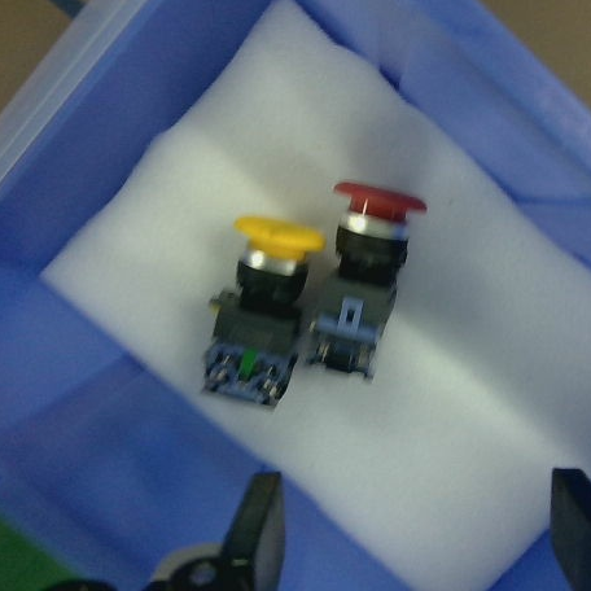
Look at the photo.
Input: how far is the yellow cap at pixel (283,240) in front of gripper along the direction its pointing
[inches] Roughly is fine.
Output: 3 inches
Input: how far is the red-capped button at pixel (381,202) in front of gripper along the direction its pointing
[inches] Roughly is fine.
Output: 3 inches
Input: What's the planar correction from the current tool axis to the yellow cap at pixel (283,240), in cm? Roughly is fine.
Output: 5 centimetres to the left and 6 centimetres up
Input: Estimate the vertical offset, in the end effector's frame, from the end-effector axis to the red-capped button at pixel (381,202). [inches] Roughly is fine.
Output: 3 inches up
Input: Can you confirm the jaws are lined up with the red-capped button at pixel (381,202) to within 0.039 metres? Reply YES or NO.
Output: NO
